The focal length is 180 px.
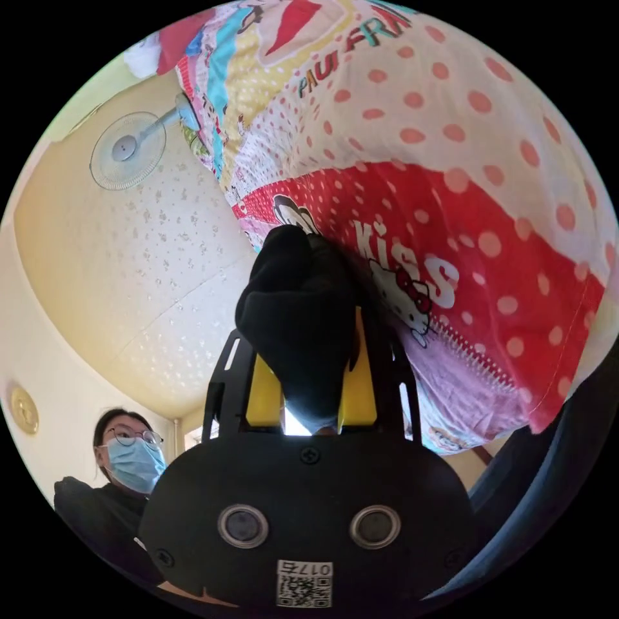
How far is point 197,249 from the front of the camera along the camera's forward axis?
1.080 metres

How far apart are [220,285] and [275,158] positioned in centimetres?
130.4

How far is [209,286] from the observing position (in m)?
1.262

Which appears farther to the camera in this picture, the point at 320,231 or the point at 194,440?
the point at 194,440

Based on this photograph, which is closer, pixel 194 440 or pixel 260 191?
pixel 260 191

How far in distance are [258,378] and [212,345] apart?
1.747 m

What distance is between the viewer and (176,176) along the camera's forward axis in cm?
75.7

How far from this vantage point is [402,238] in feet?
0.269

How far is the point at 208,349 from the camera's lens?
1551 millimetres

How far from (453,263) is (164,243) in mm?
1466

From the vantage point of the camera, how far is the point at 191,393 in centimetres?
173.3

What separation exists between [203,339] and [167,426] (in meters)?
1.555

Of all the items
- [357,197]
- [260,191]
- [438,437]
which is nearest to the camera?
[357,197]

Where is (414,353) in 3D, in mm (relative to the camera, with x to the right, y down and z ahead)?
(83, 30, 127)

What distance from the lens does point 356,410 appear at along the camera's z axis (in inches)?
2.46

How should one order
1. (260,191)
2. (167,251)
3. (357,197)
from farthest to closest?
(167,251)
(260,191)
(357,197)

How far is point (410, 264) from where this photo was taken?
8.7 centimetres

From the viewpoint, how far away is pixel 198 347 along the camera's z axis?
148.9 cm

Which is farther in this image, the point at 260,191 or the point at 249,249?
the point at 249,249

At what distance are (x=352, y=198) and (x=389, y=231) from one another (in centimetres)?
3.6

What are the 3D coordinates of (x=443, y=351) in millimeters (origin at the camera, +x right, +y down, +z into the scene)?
(84, 22, 93)

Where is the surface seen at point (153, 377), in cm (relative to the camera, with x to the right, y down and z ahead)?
(-165.5, 65.8, 141.4)

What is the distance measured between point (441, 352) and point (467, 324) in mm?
34
